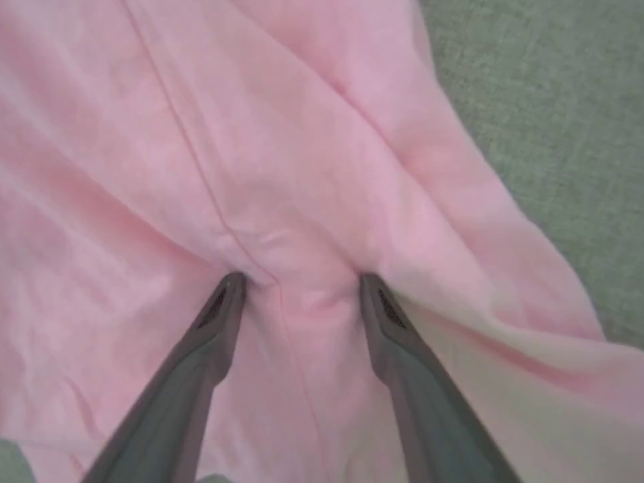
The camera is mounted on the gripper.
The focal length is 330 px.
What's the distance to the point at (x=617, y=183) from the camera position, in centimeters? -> 8.4 cm
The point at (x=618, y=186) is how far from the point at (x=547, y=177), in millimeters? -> 16 mm
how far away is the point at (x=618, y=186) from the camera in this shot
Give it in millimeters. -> 84 mm
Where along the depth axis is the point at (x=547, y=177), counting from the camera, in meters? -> 0.087 m
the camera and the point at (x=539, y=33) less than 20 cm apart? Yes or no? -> Yes
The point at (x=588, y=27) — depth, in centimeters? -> 8.6 cm
